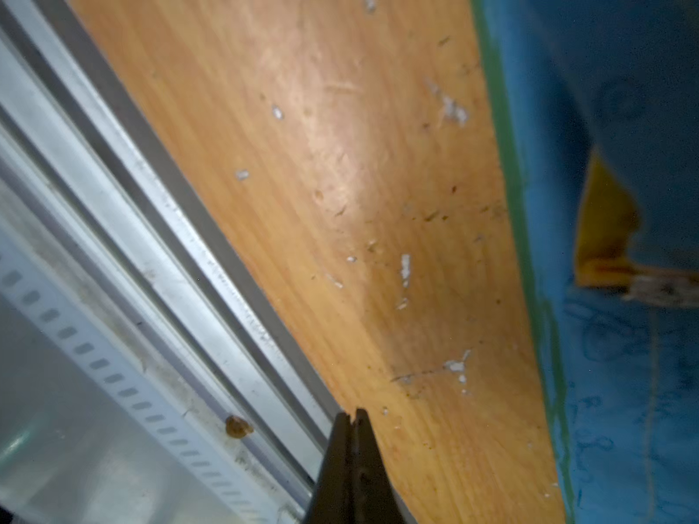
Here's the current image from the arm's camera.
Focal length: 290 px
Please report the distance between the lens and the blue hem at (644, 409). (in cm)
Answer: 9.8cm
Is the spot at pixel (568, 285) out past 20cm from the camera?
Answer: no
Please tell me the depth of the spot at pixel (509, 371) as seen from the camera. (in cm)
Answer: 10.8cm
